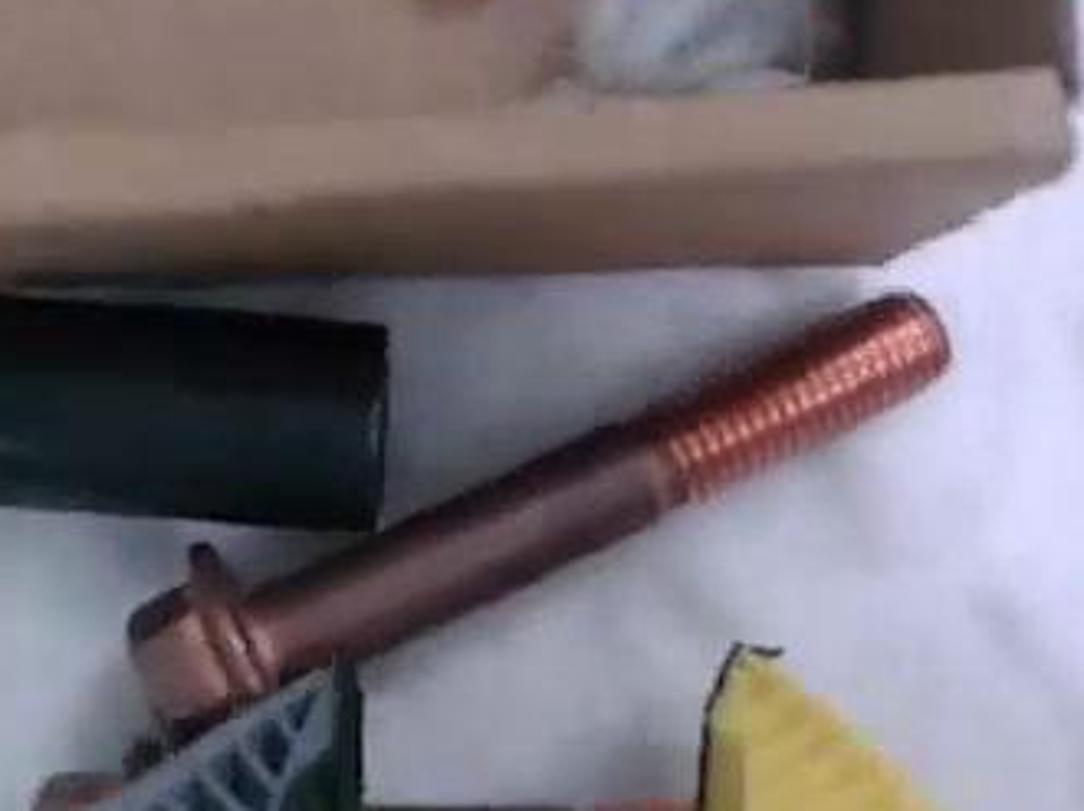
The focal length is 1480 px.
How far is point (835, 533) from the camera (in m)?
0.183
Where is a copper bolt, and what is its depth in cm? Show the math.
Position in the image: (215, 645)
Edges: (132, 661), (946, 342)
Size in the image = √((946 - 132)² + (661 - 342)²) = 874 px
True size ≈ 9.7 cm
Distance = focal length · true size / size in the image = 1480 · 9.7 / 874 = 16.4 cm
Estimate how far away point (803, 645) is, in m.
0.182
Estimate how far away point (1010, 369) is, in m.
0.190
